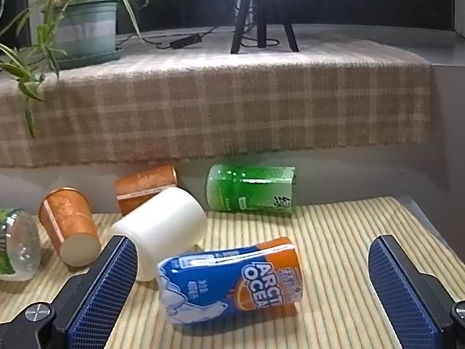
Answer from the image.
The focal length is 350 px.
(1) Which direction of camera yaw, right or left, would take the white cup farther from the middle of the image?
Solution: right
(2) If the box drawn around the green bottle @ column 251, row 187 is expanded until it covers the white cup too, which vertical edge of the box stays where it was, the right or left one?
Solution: right
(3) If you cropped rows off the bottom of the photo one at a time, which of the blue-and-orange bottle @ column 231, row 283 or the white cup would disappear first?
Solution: the blue-and-orange bottle
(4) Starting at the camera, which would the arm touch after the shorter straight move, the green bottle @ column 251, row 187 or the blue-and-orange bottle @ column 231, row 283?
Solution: the blue-and-orange bottle
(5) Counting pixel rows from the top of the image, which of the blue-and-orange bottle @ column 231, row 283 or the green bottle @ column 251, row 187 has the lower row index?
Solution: the green bottle
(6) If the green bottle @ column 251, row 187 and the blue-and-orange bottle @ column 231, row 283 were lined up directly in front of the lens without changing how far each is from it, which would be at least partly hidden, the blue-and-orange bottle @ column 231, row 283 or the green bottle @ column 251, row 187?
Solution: the green bottle
